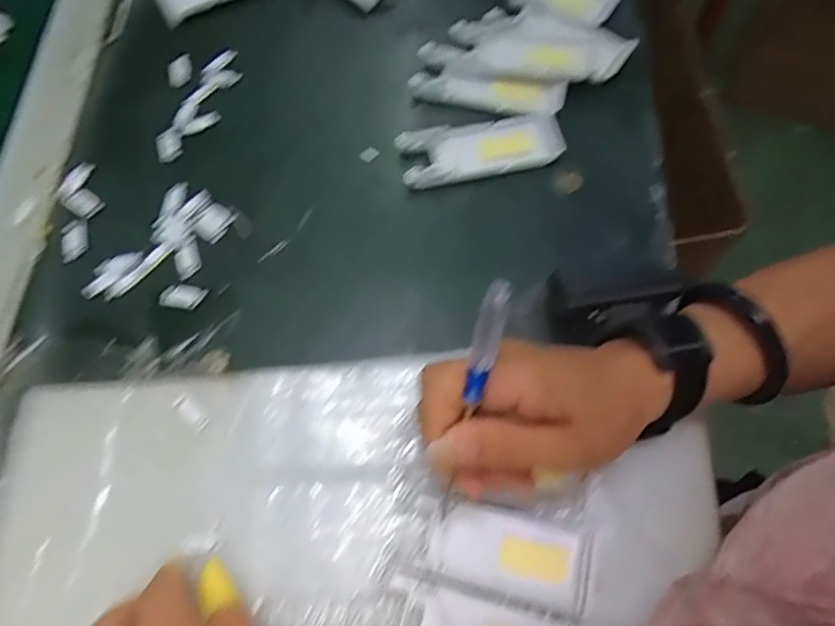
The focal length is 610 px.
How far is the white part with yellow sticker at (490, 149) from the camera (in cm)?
41.7
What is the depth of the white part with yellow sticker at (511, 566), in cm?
31.2
